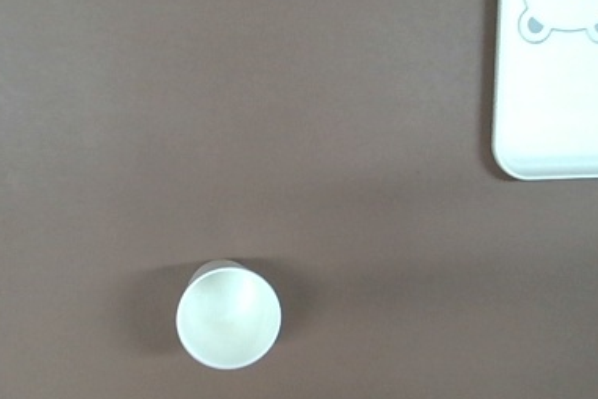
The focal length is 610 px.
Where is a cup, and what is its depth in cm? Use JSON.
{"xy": [231, 308], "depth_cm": 44.7}
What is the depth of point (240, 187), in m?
0.516
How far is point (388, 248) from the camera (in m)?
0.540
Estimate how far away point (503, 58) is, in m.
0.520
